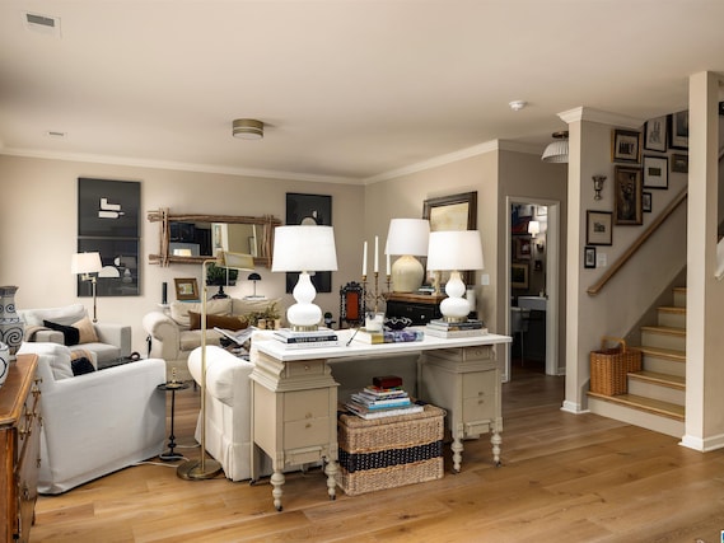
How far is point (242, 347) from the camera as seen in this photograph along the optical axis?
4.11 meters

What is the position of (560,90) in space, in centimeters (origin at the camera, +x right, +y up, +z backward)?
(150, 136, -418)

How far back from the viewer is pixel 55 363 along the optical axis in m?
2.95

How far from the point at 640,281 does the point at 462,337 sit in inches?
105

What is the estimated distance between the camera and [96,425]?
307 centimetres

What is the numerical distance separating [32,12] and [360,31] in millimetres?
1746

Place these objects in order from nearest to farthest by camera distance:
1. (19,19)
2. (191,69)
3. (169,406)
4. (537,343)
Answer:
(19,19), (191,69), (169,406), (537,343)

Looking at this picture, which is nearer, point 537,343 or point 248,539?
point 248,539

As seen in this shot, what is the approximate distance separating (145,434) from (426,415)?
1766 millimetres

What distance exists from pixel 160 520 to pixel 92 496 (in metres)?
0.52

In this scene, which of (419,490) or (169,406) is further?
(169,406)

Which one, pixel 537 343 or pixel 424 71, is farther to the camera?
pixel 537 343

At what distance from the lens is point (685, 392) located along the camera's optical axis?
168 inches

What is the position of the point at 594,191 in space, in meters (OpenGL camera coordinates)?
(2.03, 0.70, -4.85)

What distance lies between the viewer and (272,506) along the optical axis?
9.21ft

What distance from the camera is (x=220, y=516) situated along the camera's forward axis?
2.69 meters

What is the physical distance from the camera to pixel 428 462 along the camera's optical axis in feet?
10.4

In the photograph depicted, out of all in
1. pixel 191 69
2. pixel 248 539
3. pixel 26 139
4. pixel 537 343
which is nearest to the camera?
pixel 248 539

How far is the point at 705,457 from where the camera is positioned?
3.64 metres

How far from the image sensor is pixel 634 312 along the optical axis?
5.15 meters

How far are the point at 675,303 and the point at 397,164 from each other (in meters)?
3.51

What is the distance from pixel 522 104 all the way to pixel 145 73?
289 centimetres

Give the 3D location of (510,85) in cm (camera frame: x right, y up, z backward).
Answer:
(109, 136, -404)
